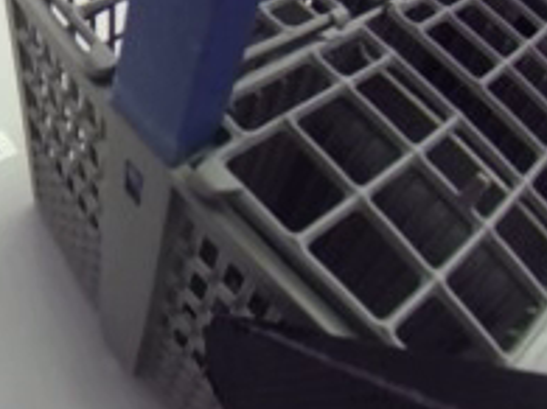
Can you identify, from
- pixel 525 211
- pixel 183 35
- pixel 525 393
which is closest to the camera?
pixel 525 393

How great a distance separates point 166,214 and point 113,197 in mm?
20

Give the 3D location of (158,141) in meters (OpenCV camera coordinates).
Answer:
(-0.020, -0.011, 0.112)

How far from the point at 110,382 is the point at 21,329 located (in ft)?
0.12

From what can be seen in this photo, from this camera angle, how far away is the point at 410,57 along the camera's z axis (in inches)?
5.81

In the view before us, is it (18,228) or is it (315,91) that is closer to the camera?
(315,91)

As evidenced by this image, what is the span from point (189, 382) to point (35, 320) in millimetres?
72

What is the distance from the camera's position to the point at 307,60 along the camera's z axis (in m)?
0.13

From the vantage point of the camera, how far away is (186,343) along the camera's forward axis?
0.15 m

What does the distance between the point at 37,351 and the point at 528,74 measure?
0.17m

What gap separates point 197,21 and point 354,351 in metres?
0.05

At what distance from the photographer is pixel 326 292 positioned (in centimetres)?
10.4

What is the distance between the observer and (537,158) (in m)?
0.13

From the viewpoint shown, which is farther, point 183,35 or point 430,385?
point 183,35

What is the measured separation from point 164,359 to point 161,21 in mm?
104

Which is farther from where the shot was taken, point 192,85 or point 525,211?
point 525,211

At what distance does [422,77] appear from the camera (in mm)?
134

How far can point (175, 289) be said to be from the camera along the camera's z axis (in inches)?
5.62

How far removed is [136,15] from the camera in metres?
0.10

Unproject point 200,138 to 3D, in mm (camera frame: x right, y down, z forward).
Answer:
(-13, -12, 112)

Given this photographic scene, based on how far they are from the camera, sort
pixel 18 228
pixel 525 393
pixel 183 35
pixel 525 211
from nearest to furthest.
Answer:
pixel 525 393 < pixel 183 35 < pixel 525 211 < pixel 18 228

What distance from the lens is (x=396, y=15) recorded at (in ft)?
0.48

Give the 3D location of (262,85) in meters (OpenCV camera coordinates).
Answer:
(-0.002, -0.024, 0.128)
